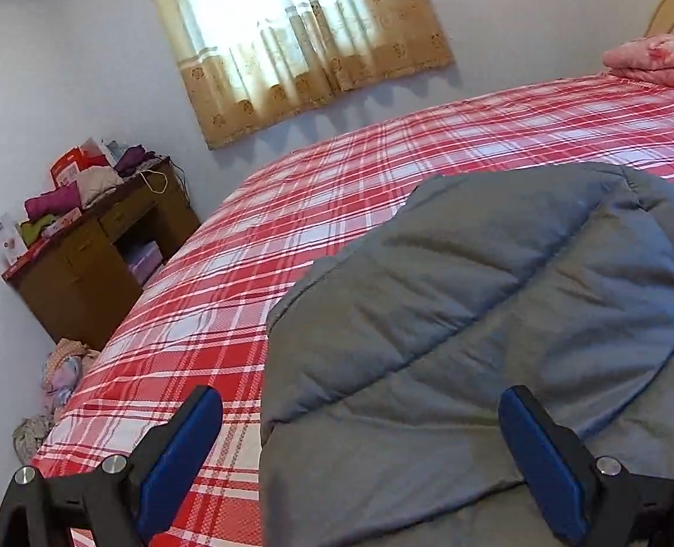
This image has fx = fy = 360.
The surface at (389, 170) further away than the surface at (293, 74)? Reply YES or NO.
=> NO.
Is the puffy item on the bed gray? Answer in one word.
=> Yes
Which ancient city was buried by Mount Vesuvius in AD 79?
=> Pompeii was buried by the eruption of Mount Vesuvius in AD 79.
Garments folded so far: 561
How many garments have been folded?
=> 561 garments
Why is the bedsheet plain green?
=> The bedsheet isn't plain green; it is red and white plaid.
camera-to-surface at (390, 104) minus camera-to-brown wooden table seen at (97, 262), in meters?
=> My estimate is 0.46 m.
Need the farther of the surface at (236, 110) and the surface at (450, 34) from the camera.
=> The surface at (236, 110) is more distant.
Which one is closer to the lens, the surface at (333, 68) or the surface at (363, 180), in this image?
=> The surface at (363, 180) is in front.
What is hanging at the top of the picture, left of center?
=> It is a yellowish patterned curtain over a window.
